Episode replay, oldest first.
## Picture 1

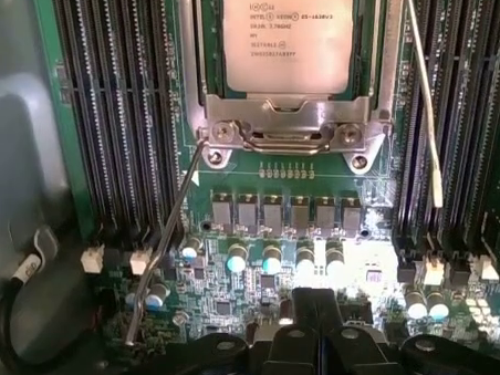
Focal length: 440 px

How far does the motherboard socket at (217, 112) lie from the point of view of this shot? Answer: 157 millimeters, roughly.
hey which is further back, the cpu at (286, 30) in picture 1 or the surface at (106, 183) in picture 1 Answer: I'd go with the surface at (106, 183) in picture 1.
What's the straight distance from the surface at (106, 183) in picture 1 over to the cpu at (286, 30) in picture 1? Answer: Roughly 97 millimeters.
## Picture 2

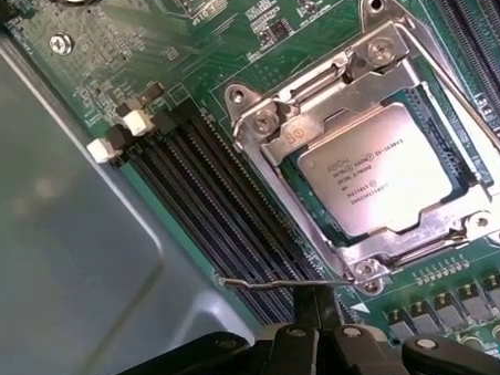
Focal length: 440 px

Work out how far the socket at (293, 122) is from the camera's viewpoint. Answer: It's about 148 millimeters away.
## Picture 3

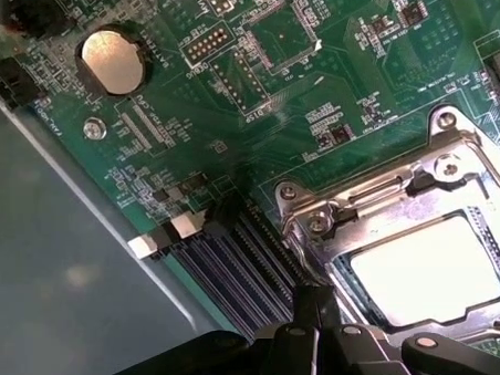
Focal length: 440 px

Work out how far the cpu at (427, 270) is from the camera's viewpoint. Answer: Looks like 146 millimeters.
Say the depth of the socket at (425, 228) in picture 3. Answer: I'd say 138 millimeters.
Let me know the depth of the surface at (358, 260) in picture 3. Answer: Depth: 149 millimeters.
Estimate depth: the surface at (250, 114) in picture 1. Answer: Depth: 157 millimeters.
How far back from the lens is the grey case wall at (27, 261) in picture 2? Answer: It's 140 millimeters away.
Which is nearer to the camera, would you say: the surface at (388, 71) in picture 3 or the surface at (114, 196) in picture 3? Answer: Going with the surface at (388, 71) in picture 3.
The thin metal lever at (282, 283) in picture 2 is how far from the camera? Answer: Roughly 183 millimeters.
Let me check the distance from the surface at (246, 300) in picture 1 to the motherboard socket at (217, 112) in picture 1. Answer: Roughly 92 millimeters in a straight line.
